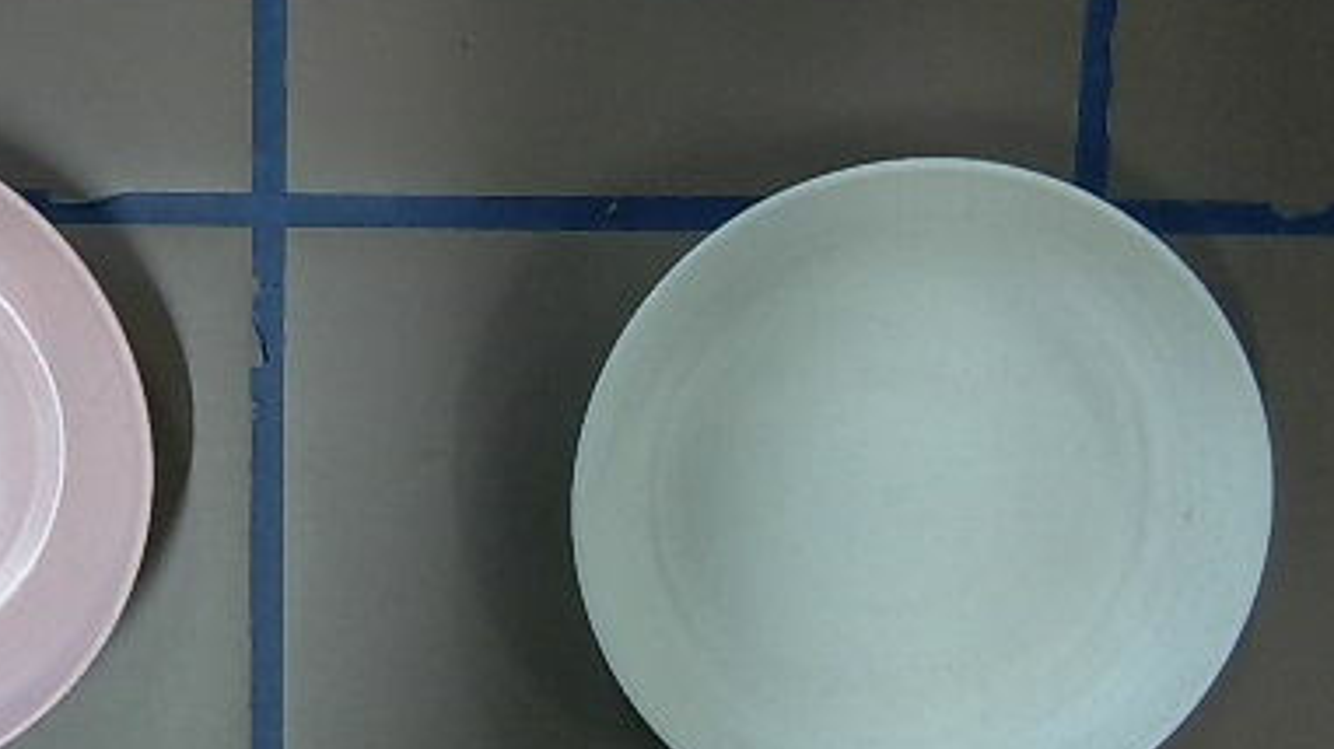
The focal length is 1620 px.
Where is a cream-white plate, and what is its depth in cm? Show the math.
Location: (922, 456)
Opposite edges: (575, 500), (1269, 500)
Size in the image = 1269 - 575 = 694 px
Physical size ≈ 19.9 cm
Distance = focal length * physical size / size in the image = 1620 * 19.9 / 694 = 46.5 cm
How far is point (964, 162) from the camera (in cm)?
45.0
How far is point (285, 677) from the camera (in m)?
0.505
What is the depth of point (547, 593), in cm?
50.0
